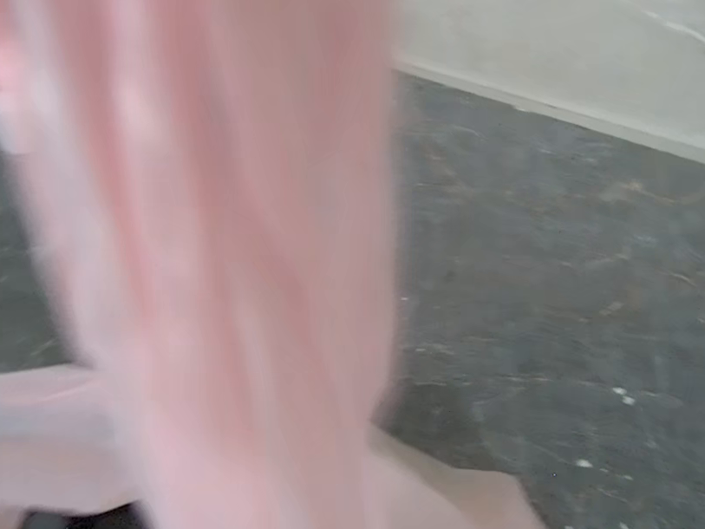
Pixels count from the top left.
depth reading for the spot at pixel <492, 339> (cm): 38.4
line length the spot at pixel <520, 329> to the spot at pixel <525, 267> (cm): 4.7
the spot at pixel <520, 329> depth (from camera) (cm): 38.9
